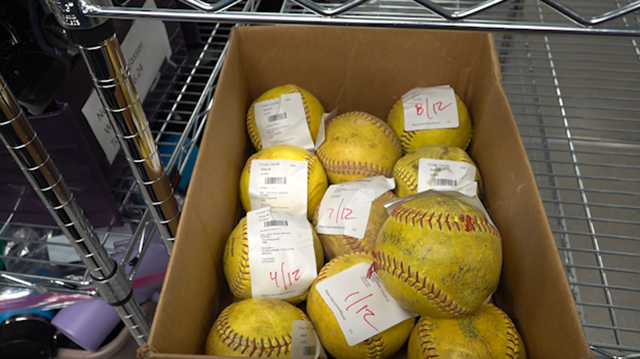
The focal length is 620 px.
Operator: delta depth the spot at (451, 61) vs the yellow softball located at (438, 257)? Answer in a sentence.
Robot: How much farther the spot at (451, 61) is than the yellow softball located at (438, 257) from the camera: 190 mm.
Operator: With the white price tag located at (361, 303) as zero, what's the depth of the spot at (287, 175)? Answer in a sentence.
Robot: Measured from the camera, the spot at (287, 175) sits behind the white price tag located at (361, 303) by 83 mm.
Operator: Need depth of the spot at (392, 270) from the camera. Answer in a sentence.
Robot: From the lens, the spot at (392, 270) is about 483 mm away.
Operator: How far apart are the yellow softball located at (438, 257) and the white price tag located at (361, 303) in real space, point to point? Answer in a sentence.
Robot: The yellow softball located at (438, 257) and the white price tag located at (361, 303) are 81 mm apart.
